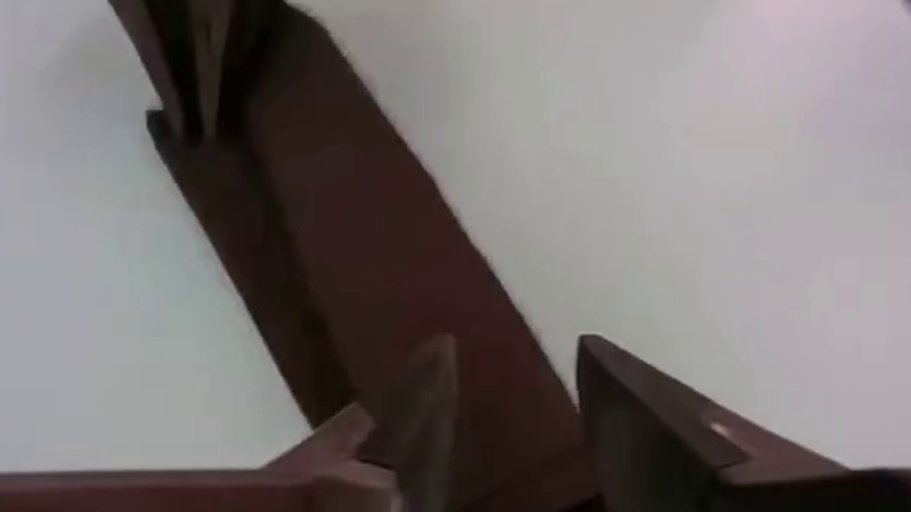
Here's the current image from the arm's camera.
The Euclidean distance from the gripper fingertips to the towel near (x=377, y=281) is 0.11 metres.
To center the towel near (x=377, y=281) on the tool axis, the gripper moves 0.04 metres to the left and 0.02 metres down.
